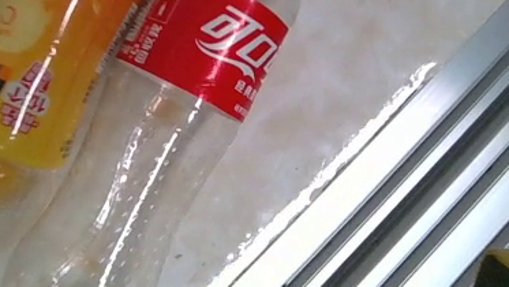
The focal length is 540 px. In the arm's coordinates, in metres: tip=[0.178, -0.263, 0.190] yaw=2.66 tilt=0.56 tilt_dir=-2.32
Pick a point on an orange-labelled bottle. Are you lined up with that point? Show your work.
Orange-labelled bottle: pixel (46, 17)
Where the gripper would land: (159, 173)
Error right in the image ≈ -0.046 m
Error up in the image ≈ 0.065 m
Image right, in the arm's axes = (cos(yaw), sin(yaw)) = (cos(2.66), sin(2.66)) = (-0.886, 0.463)
Image up, in the arm's axes = (-sin(yaw), cos(yaw)) = (-0.463, -0.886)
Move = error right × image right + error up × image up = -0.046 × (-0.886, 0.463) + 0.065 × (-0.463, -0.886) = (0.011, -0.079) m
Goal = tip + move = (0.178, -0.263) + (0.011, -0.079) = (0.189, -0.342) m
Length of the move = √(0.011² + (-0.079)²) = 0.080 m
Lined up (within 0.02 m)? 0.080 ≥ 0.02, so no
